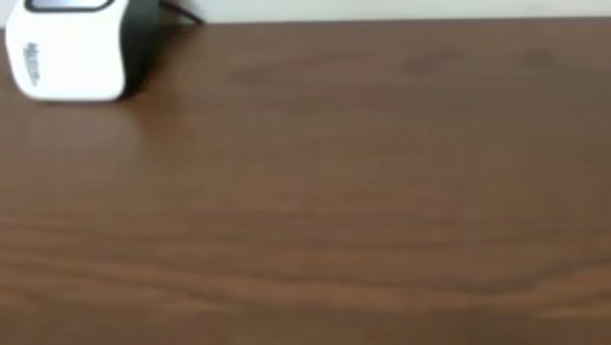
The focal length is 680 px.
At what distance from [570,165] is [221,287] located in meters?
0.22

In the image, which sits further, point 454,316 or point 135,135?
point 135,135

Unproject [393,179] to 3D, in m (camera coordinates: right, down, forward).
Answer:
(0.054, 0.005, 0.408)

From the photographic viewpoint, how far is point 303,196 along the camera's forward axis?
40.1 cm

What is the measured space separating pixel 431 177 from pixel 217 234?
131 millimetres

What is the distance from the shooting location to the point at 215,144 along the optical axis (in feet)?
1.50

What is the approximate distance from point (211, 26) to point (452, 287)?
0.38m

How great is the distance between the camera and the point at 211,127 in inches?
18.68

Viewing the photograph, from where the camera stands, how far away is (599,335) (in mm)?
297

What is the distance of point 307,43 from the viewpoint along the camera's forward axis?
57.9 cm

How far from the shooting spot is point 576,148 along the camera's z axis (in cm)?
42.1

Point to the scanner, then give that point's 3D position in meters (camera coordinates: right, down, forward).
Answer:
[78, 19], at (-0.158, -0.107, 0.488)

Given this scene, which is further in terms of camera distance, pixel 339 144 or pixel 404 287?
pixel 339 144

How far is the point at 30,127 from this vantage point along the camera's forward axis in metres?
0.49

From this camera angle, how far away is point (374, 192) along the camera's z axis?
1.311 ft

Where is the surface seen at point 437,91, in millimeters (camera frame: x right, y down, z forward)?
(97, -59, 494)

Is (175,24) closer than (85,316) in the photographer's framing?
No

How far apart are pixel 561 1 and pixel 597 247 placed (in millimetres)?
313
